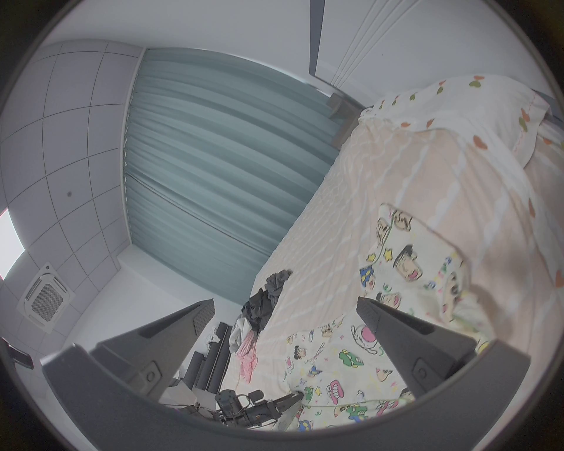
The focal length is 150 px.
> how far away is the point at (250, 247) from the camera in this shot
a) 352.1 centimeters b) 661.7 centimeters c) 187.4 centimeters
c
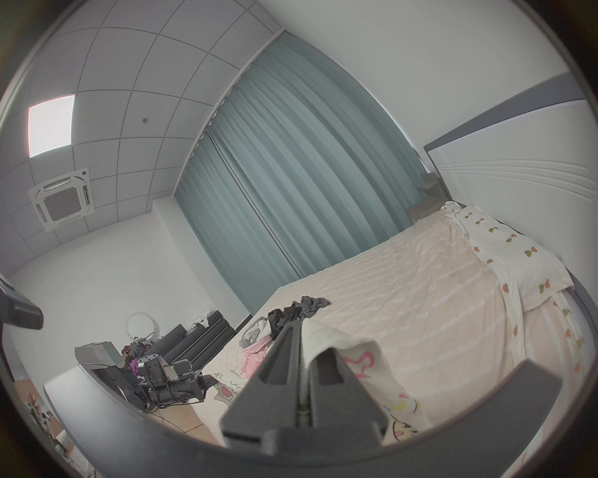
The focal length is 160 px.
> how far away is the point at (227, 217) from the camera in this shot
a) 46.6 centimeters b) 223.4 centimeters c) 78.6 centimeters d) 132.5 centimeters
b
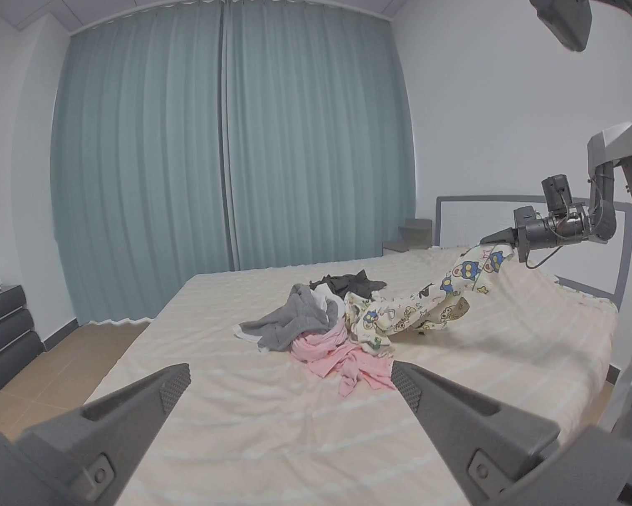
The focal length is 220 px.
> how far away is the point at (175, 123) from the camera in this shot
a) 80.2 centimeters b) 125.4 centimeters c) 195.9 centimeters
b
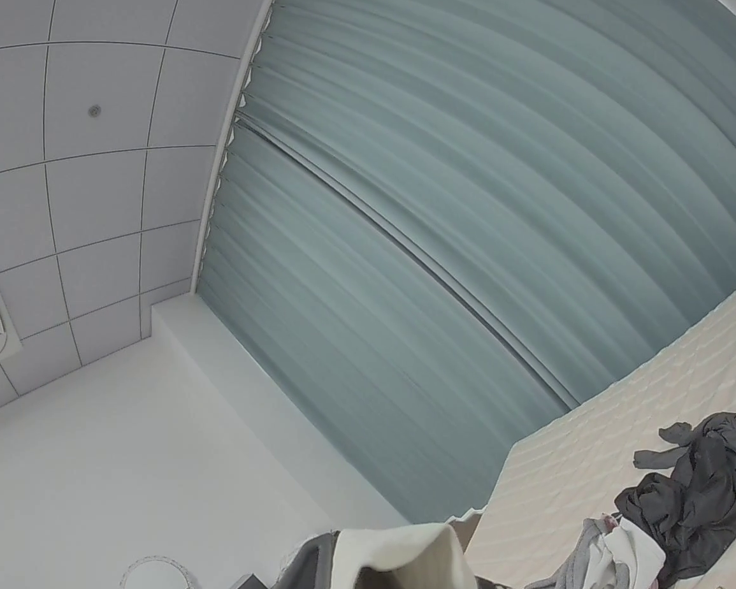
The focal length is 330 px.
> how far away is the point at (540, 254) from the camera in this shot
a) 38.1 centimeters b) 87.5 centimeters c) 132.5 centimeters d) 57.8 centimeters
c
